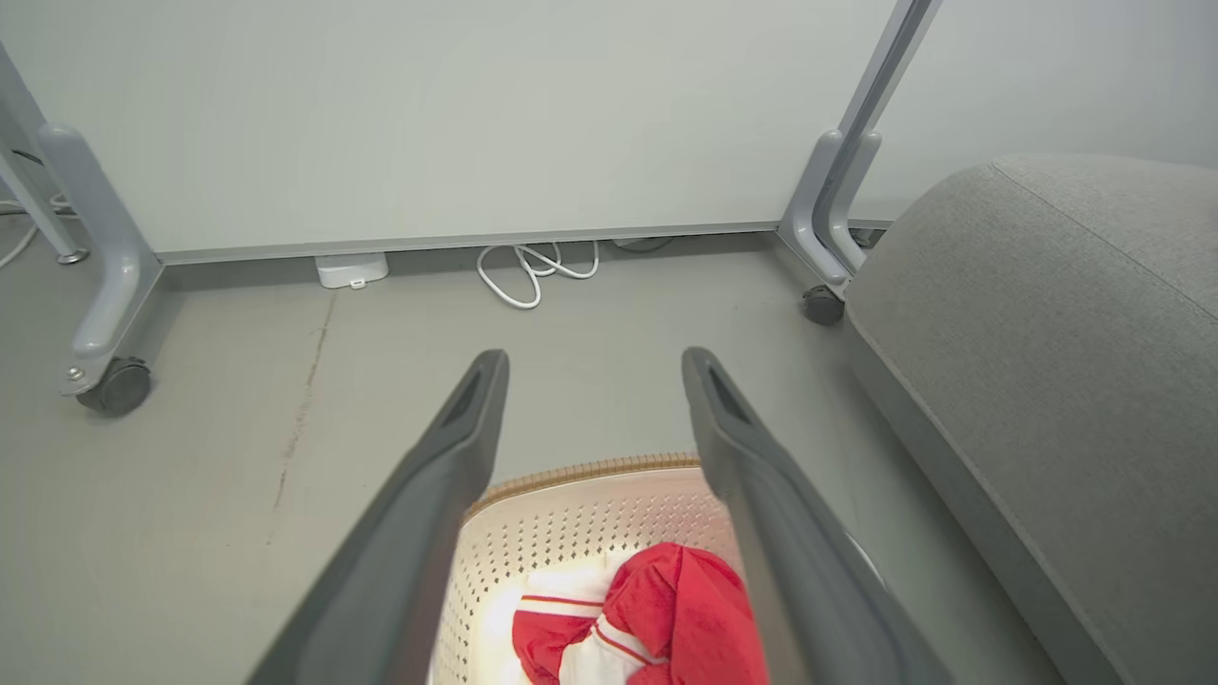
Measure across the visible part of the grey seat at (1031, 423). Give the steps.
Physical size ≈ 44.9 cm
Endpoints: (1031, 156), (1031, 628)
Size in pixels = 628 - 156 = 472 px
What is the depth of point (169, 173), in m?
0.50
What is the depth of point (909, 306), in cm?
50.3
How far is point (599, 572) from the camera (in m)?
0.43
